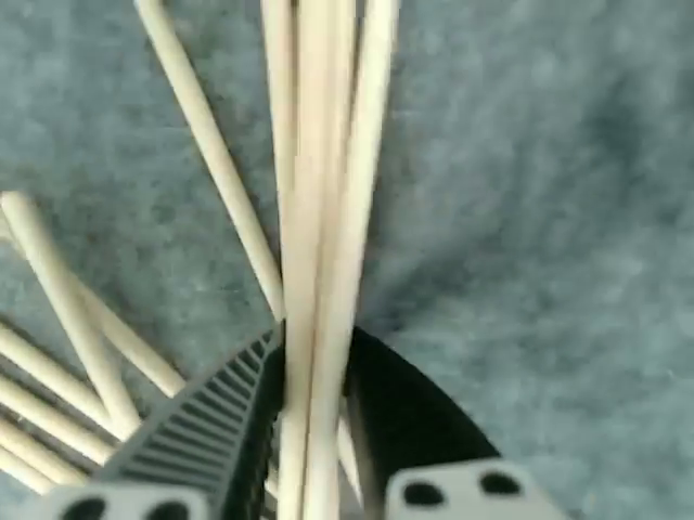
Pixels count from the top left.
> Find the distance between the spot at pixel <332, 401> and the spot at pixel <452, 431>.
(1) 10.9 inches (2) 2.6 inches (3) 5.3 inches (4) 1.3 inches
4
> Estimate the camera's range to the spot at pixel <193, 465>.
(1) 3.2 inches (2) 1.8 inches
1
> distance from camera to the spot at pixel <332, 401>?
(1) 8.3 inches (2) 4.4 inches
2
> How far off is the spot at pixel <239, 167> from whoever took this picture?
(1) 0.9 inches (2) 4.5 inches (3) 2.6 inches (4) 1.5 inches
2
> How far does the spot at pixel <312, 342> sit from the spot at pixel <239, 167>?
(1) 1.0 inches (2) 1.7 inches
2
